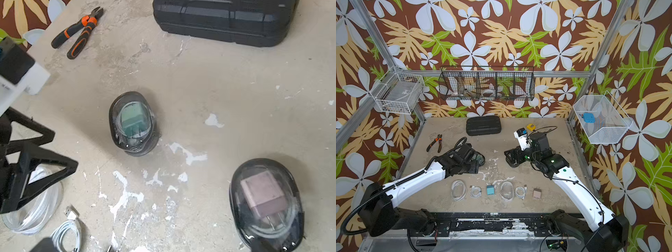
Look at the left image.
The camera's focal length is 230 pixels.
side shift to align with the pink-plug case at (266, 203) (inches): right by 5.4
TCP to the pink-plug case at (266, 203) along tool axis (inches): 5.7
